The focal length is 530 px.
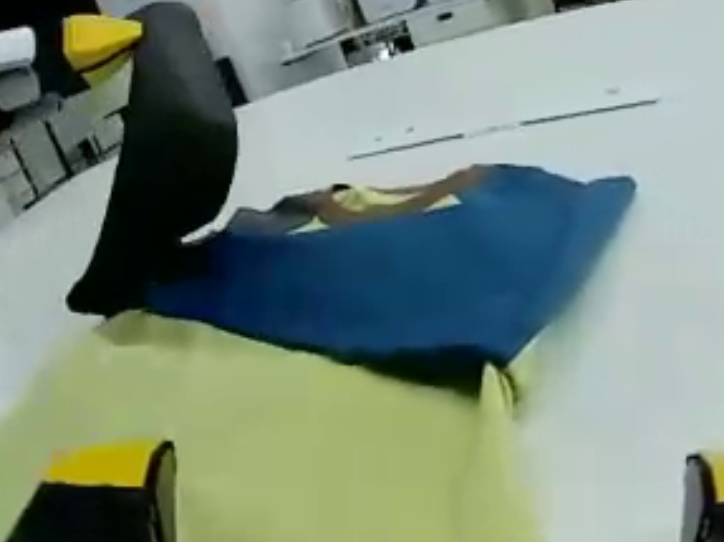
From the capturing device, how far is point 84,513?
0.079 meters

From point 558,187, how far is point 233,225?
0.893ft

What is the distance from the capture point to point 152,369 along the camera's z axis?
0.967 feet

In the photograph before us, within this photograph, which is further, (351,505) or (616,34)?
(616,34)

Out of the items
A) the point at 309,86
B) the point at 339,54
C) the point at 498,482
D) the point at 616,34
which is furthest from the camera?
the point at 339,54

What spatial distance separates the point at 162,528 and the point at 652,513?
0.120m

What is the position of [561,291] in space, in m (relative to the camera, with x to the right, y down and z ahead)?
(0.078, 0.009, 0.201)

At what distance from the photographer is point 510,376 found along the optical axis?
0.573 ft

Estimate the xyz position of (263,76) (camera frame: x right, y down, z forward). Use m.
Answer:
(-0.552, -1.036, 2.717)

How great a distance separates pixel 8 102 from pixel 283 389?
0.762 feet

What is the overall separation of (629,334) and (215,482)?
0.554 ft

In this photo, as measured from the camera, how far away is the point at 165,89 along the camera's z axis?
0.903ft

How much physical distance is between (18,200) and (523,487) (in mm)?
6284

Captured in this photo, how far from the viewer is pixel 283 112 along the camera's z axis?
3.107 ft

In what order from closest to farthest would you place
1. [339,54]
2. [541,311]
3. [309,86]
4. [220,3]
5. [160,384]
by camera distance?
1. [541,311]
2. [160,384]
3. [309,86]
4. [220,3]
5. [339,54]

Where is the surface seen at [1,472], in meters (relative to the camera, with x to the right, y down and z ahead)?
(-0.221, 0.129, 0.254)

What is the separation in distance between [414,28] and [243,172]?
1868 mm

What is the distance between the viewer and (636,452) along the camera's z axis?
13.8 centimetres

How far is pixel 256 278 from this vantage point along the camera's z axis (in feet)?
1.095

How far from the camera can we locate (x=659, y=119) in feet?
1.054

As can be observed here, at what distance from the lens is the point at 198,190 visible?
31.6cm

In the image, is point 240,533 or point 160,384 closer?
point 240,533

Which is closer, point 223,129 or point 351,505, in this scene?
point 351,505
